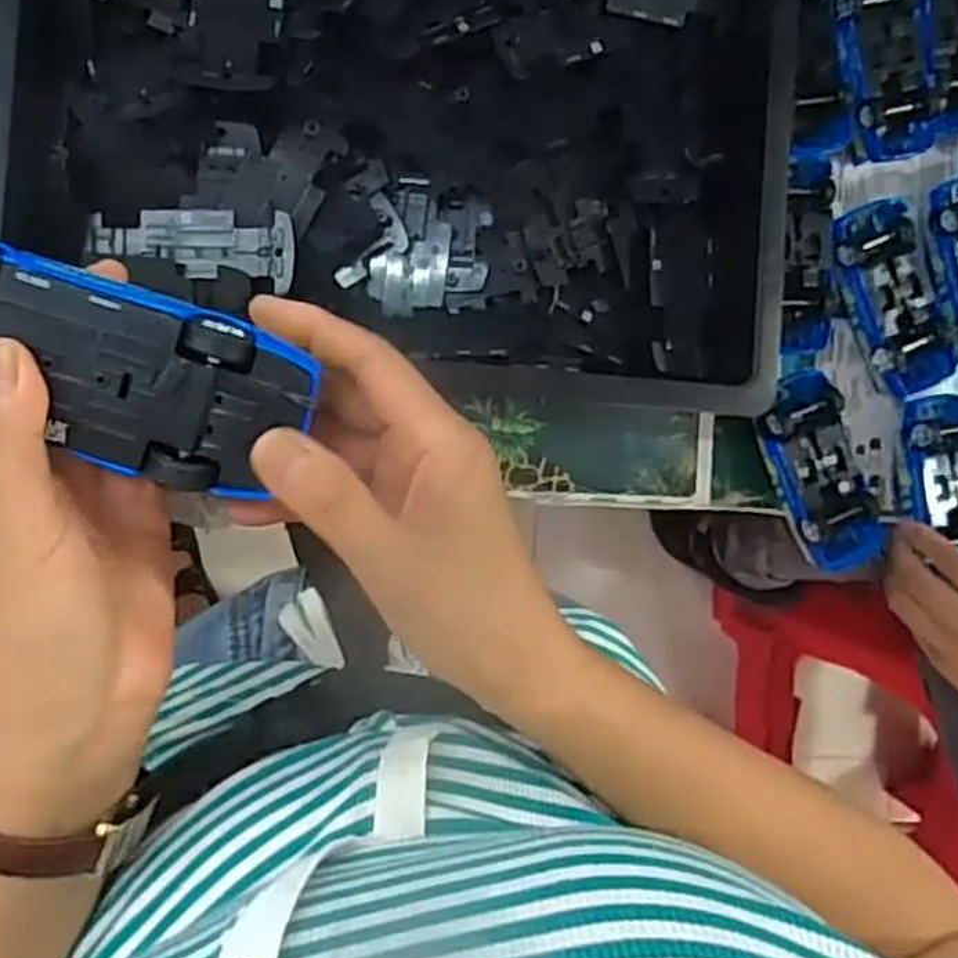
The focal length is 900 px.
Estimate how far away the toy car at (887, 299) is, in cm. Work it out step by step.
Edge pixels: (861, 205), (920, 392)
Actual span ≈ 13.5 cm
Apparent span = sqrt((920 - 861)^2 + (392 - 205)^2) = 196 px
Distance from the camera = focal length * actual span / apparent span = 900 * 13.5 / 196 = 62.0 cm
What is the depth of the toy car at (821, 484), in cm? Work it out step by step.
Edge pixels: (787, 378), (856, 573)
Actual span ≈ 13.8 cm
Apparent span = sqrt((856 - 787)^2 + (573 - 378)^2) = 207 px
Distance from the camera = focal length * actual span / apparent span = 900 * 13.8 / 207 = 60.0 cm
